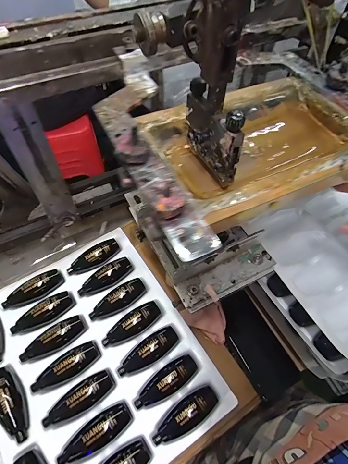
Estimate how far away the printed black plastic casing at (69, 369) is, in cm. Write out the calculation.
Edge pixels: (31, 389), (98, 347)
Real span ≈ 11.7 cm
Apparent span = √((98 - 31)² + (389 - 347)²) = 79 px
Focal length ≈ 290 px
Distance = focal length · real span / apparent span = 290 · 11.7 / 79 = 42.9 cm
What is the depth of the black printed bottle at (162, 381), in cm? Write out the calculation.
Edge pixels: (134, 405), (195, 362)
Real span ≈ 10.8 cm
Apparent span = √((195 - 134)² + (405 - 362)²) = 75 px
Distance = focal length · real span / apparent span = 290 · 10.8 / 75 = 41.8 cm
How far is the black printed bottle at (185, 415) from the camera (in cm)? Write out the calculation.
Edge pixels: (153, 442), (215, 392)
Real span ≈ 11.2 cm
Apparent span = √((215 - 153)² + (442 - 392)²) = 80 px
Distance = focal length · real span / apparent span = 290 · 11.2 / 80 = 40.6 cm
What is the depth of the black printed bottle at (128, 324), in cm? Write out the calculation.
Edge pixels: (102, 344), (158, 307)
Real span ≈ 10.7 cm
Apparent span = √((158 - 102)² + (344 - 307)²) = 67 px
Distance = focal length · real span / apparent span = 290 · 10.7 / 67 = 46.3 cm
